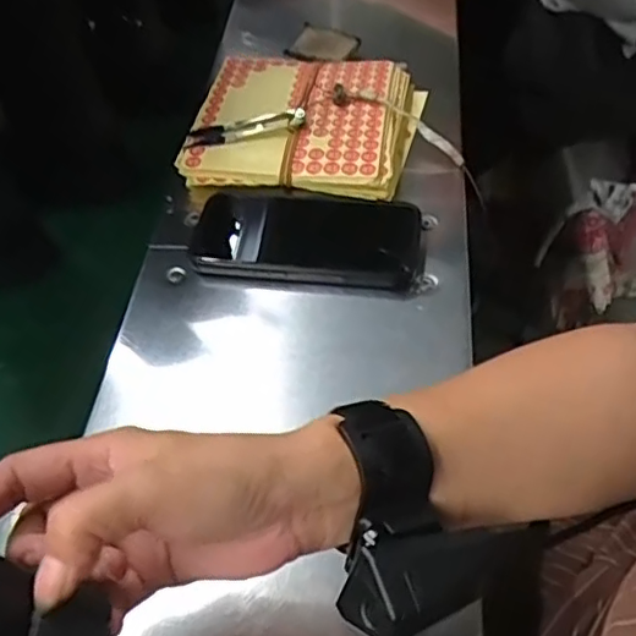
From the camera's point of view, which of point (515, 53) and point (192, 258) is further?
point (515, 53)

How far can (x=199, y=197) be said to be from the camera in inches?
23.06

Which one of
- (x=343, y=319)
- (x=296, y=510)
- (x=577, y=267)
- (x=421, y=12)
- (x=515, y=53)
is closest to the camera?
(x=296, y=510)

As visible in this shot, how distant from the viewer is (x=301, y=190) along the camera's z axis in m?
0.559

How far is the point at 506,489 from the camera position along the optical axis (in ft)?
1.041

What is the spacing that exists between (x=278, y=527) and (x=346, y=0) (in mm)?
811

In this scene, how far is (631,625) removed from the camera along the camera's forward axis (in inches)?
9.04

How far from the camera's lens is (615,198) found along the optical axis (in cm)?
113.1

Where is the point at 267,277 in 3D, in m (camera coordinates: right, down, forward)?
(-0.037, -0.030, 0.513)

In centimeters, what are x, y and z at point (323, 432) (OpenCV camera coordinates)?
(0.2, 4.8, 29.5)

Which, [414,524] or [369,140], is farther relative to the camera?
[369,140]

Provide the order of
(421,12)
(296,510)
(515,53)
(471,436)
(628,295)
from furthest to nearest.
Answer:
(628,295)
(515,53)
(421,12)
(471,436)
(296,510)

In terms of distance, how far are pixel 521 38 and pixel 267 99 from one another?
1.724 feet

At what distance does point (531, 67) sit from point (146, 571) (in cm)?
96.2

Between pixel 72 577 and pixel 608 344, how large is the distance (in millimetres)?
277

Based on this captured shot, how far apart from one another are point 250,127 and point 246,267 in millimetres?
132

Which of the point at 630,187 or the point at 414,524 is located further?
the point at 630,187

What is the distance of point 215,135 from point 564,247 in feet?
2.679

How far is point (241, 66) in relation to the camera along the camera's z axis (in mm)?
641

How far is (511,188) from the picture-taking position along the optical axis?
4.383 feet

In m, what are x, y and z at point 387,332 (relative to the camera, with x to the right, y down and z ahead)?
(0.047, 0.010, 0.480)

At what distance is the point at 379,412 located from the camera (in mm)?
308

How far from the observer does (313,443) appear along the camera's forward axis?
289 mm
